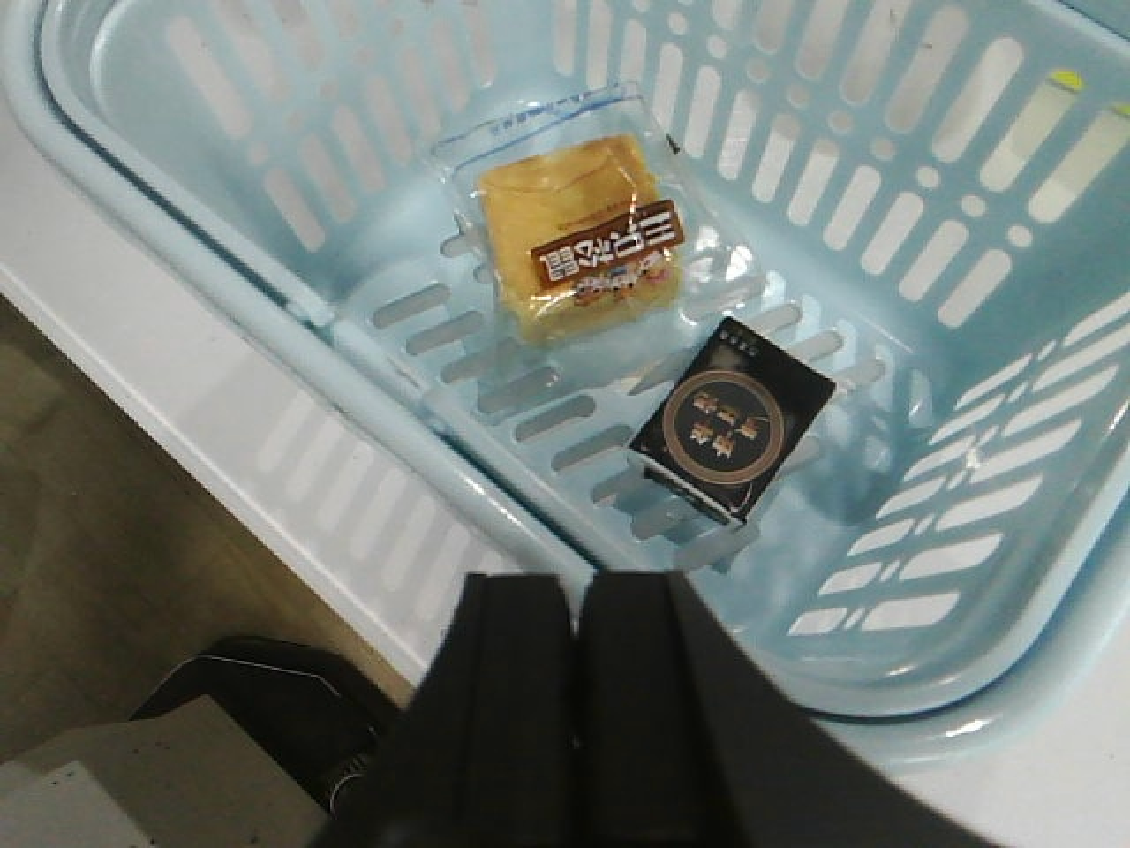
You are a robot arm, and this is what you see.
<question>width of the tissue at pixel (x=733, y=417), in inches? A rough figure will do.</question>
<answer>2 in</answer>
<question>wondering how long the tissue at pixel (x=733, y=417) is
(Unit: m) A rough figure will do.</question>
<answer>0.07 m</answer>
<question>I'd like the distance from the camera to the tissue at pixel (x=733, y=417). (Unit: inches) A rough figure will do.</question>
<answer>14 in</answer>
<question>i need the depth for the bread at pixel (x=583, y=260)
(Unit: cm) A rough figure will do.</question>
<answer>36 cm</answer>
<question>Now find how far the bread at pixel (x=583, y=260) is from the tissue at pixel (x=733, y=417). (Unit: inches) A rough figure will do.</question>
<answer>3 in</answer>
